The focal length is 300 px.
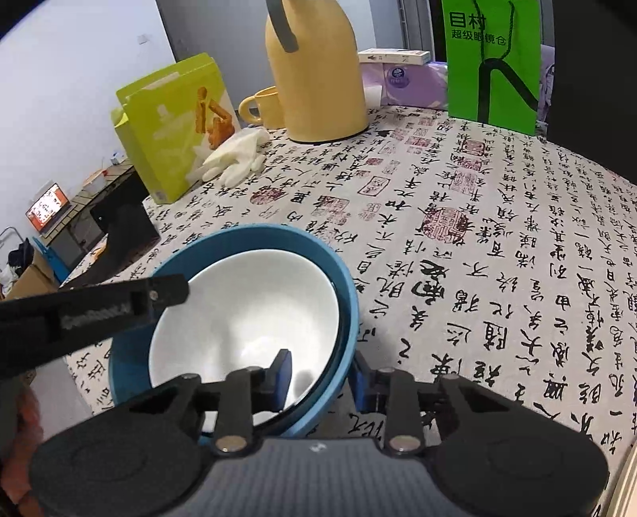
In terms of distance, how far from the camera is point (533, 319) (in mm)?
186

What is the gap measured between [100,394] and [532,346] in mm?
370

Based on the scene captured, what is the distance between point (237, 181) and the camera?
393 mm

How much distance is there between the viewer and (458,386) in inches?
3.13

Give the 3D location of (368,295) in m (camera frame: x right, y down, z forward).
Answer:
(0.038, 0.006, 0.231)

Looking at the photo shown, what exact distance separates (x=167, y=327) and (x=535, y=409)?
24.0 cm

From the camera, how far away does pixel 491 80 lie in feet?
1.16

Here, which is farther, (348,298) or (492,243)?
(492,243)

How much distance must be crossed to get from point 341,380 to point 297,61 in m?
0.42

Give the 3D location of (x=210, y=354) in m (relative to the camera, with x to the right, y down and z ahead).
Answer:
(-0.067, 0.041, 0.170)

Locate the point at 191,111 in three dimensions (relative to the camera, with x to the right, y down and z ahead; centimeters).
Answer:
(-20.5, -28.1, 38.0)

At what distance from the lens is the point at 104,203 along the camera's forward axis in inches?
39.31

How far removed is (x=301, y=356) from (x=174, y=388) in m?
0.09

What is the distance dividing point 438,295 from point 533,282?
0.09m

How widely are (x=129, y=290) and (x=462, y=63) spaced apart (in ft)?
1.90

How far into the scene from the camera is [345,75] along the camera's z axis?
0.36 metres

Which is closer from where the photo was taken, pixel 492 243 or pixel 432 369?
pixel 432 369

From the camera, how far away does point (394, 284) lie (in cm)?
23.3

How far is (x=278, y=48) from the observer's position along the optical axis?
32.3cm

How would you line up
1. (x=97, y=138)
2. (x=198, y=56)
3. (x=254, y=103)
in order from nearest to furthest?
(x=198, y=56)
(x=254, y=103)
(x=97, y=138)

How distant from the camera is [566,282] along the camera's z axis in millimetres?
197

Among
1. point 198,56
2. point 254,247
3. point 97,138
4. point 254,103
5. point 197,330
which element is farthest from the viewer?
point 97,138
